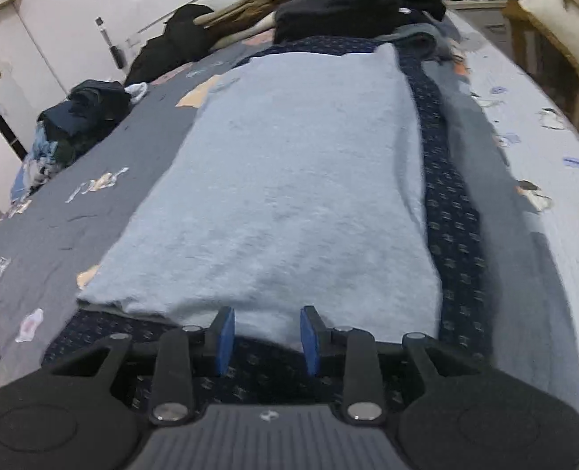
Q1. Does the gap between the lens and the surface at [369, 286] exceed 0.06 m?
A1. Yep

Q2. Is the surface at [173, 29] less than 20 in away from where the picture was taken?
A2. Nope

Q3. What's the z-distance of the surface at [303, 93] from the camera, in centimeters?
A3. 26 cm

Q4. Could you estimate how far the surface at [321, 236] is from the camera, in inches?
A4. 7 in

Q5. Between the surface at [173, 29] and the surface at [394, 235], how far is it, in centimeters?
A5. 155 cm

